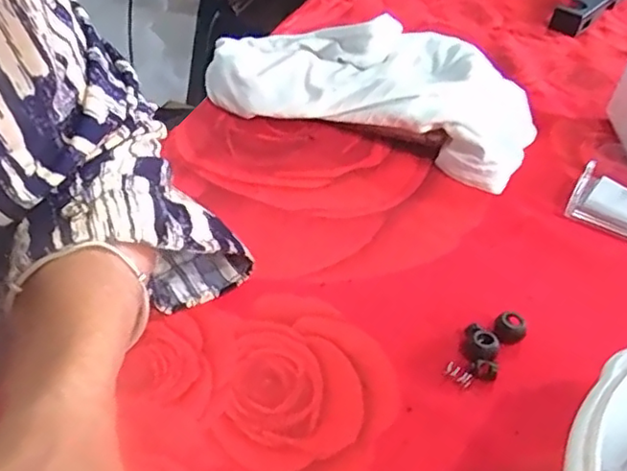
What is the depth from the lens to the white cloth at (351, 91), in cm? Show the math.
Opposite edges: (218, 39), (535, 138)
Real size across the line of sight ≈ 24.5 cm
Size in pixels = sqrt((535 - 218)^2 + (138 - 39)^2) = 332 px
Focal length ≈ 610 px
Distance = focal length * real size / size in pixels = 610 * 24.5 / 332 = 45.0 cm
